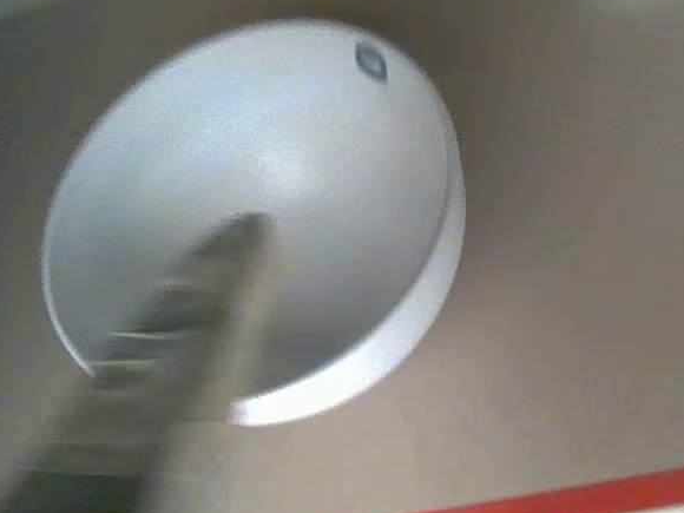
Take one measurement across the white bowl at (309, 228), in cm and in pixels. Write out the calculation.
Physical span ≈ 12.2 cm
Edges: (79, 148), (452, 279)
Span in the image = √((452 − 79)² + (279 − 148)²) = 395 px
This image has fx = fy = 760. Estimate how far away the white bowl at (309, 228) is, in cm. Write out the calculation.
Depth = focal length × physical span / span in the image = 760 × 12.2 / 395 = 23.5 cm
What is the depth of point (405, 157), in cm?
22.5
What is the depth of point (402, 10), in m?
0.31
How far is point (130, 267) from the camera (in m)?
0.23
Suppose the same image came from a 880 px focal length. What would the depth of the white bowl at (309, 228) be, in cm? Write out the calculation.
Depth = focal length × physical span / span in the image = 880 × 12.2 / 395 = 27.2 cm
